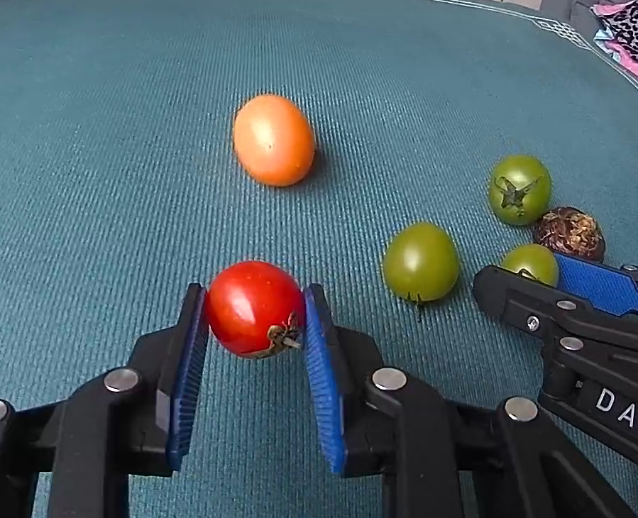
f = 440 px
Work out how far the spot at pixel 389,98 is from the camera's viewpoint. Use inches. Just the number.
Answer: 10.3
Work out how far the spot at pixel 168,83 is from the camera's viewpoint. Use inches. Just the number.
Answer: 9.0
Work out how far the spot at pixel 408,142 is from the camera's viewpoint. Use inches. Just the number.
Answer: 9.3
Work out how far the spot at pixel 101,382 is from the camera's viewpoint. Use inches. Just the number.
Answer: 3.0
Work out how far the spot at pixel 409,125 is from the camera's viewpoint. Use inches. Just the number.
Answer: 9.7
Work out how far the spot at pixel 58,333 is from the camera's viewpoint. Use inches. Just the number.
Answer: 5.2
